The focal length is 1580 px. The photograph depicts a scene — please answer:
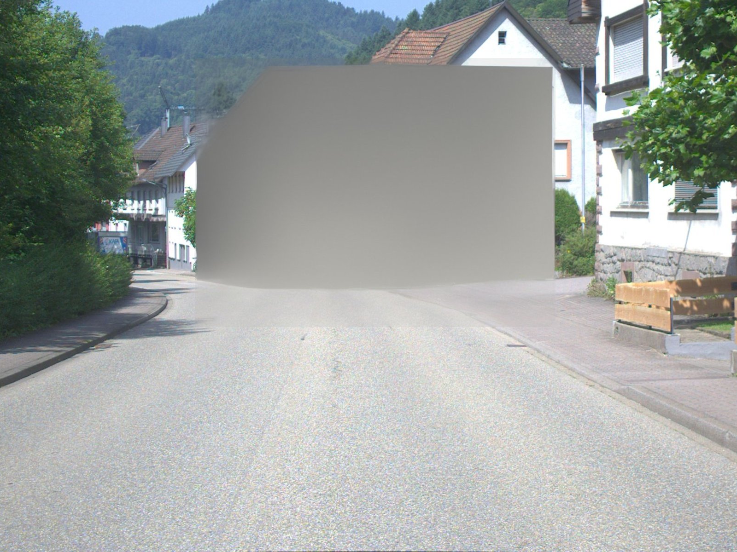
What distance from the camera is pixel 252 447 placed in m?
12.1

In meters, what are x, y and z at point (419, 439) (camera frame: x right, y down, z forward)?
(0.41, 1.31, 12.69)

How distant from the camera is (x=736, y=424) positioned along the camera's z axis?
13.1m

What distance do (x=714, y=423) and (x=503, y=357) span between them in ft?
30.4

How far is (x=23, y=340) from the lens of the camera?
25.9 metres

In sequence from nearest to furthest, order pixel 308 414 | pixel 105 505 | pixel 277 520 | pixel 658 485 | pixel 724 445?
pixel 277 520 < pixel 105 505 < pixel 658 485 < pixel 724 445 < pixel 308 414

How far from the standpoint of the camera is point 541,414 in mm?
14825

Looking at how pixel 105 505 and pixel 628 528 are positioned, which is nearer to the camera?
pixel 628 528

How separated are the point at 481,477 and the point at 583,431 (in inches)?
120

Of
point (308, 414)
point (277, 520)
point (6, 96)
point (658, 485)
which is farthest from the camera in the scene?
point (6, 96)

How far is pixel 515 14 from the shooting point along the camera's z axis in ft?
224

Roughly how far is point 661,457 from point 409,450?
1893mm

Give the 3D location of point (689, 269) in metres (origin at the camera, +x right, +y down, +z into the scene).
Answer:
(6.25, -0.13, 30.74)

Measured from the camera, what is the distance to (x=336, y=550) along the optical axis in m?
8.02

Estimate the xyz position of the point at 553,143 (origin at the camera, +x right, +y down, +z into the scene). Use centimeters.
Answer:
(811, -578, 6904)

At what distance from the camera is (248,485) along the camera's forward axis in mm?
10197

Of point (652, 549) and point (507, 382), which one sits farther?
point (507, 382)

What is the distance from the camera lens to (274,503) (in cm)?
952

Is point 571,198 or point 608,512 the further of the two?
point 571,198

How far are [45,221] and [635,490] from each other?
36.9 metres

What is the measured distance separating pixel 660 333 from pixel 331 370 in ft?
17.2

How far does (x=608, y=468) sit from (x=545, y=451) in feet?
3.03

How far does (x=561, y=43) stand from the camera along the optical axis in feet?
225
